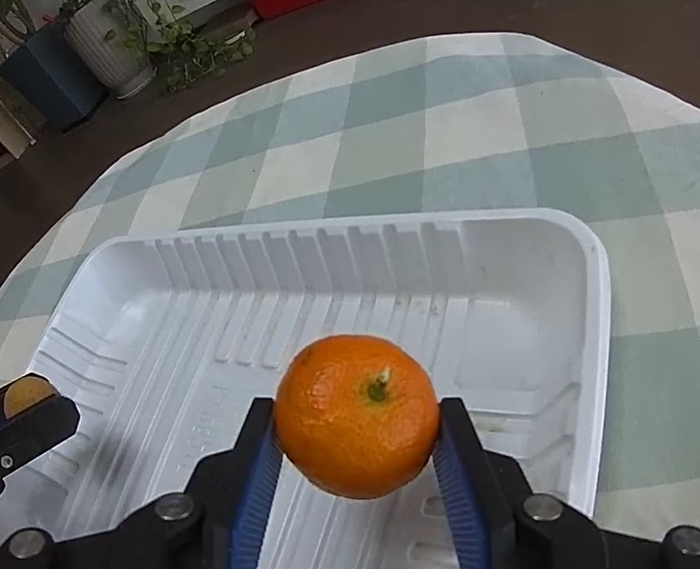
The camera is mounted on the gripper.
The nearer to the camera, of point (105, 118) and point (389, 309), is point (389, 309).
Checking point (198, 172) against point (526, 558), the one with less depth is point (526, 558).
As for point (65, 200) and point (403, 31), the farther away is point (65, 200).
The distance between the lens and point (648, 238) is 17.1 centimeters.
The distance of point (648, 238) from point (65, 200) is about 195.2 centimeters.
